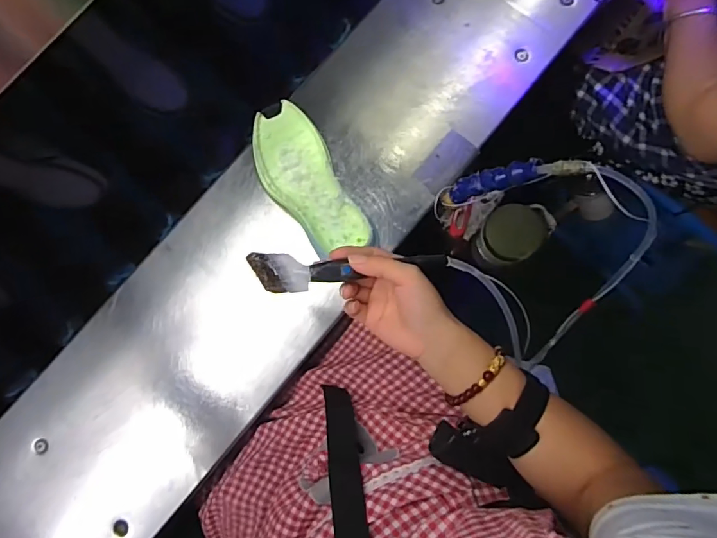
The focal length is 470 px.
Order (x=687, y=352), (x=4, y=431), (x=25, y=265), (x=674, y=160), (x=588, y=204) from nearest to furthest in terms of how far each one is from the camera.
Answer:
(x=4, y=431) < (x=25, y=265) < (x=674, y=160) < (x=588, y=204) < (x=687, y=352)

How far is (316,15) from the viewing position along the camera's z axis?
68.9 cm

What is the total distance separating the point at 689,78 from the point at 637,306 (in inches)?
29.41

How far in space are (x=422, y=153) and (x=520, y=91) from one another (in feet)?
0.533

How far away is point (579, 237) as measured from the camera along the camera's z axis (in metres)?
1.173

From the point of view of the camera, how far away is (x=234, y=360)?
60.2 cm

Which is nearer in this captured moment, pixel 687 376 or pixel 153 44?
pixel 153 44

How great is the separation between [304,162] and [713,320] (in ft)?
4.559

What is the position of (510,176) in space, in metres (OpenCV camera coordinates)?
(0.156, -0.096, 0.490)

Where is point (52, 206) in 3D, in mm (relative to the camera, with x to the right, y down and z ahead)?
(-418, -85, 619)

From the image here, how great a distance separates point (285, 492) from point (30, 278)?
45.4 cm

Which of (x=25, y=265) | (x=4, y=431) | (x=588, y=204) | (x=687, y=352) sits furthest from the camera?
(x=687, y=352)

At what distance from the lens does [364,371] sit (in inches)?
22.65

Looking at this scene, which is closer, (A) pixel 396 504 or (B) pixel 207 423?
(A) pixel 396 504

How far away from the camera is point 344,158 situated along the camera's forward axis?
2.010ft

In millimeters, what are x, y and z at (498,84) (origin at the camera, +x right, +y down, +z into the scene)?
(188, -249, 638)

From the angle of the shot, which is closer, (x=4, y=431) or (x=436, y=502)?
(x=436, y=502)

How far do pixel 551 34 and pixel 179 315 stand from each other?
62.7cm

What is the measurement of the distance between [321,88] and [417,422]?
45.0cm

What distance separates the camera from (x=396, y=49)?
648 millimetres

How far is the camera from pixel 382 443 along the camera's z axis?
518 mm

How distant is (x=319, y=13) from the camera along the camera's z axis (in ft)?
2.252

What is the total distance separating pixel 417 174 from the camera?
0.612 metres
